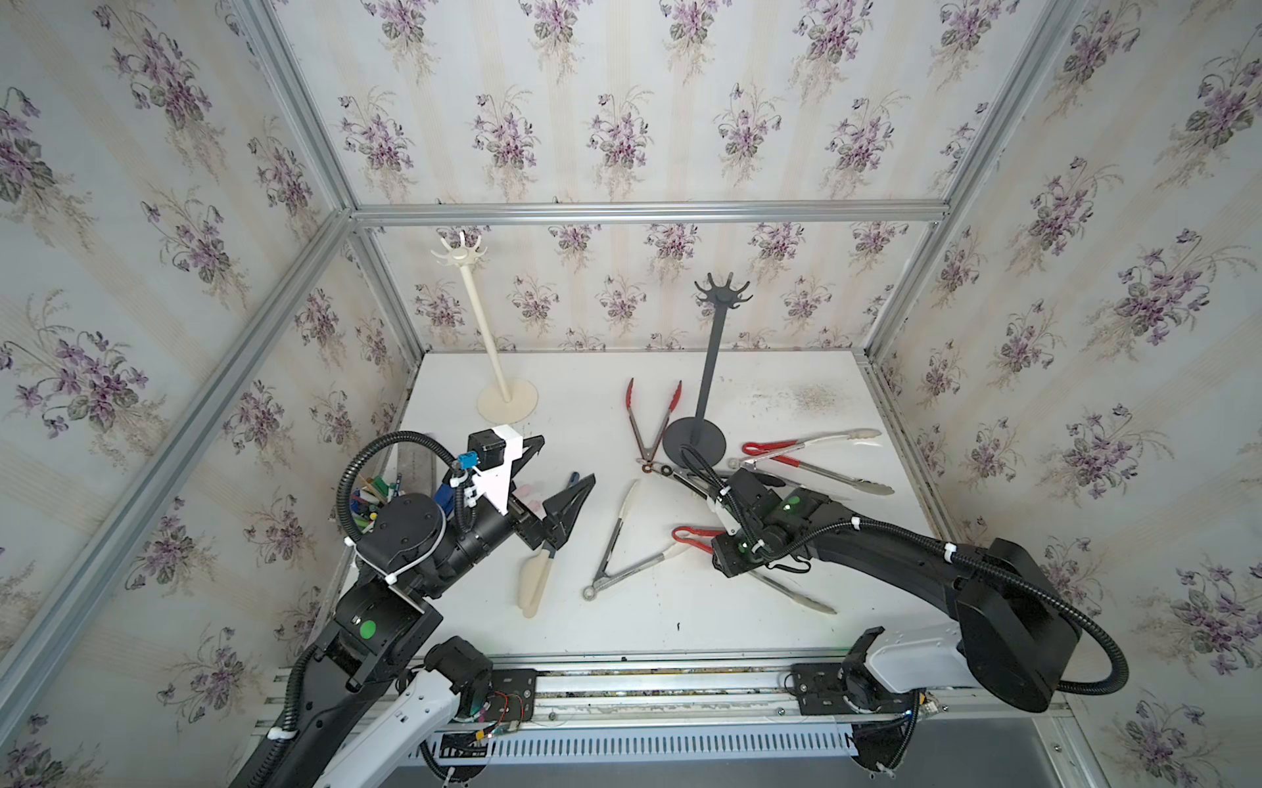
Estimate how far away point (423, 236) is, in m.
1.023
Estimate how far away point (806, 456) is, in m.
1.014
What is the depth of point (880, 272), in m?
1.112
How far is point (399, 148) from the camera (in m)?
0.888
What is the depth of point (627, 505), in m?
0.934
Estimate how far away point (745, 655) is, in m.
0.803
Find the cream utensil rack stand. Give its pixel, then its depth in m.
(505, 402), 1.118 m
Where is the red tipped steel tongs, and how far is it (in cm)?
(647, 452), 102.4 cm
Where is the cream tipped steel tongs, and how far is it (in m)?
(602, 578), 0.851 m
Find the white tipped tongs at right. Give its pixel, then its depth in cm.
(852, 436), 106.7 cm
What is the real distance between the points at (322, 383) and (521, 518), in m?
0.649
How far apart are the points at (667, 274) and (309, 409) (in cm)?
77.4
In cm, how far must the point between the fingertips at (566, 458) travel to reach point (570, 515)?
7.3
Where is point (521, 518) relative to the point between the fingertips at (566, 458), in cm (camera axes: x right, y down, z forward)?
-3.5, 5.1, -9.0
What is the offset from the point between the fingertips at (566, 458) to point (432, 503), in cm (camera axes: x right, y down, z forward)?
-10.3, 2.3, -14.9
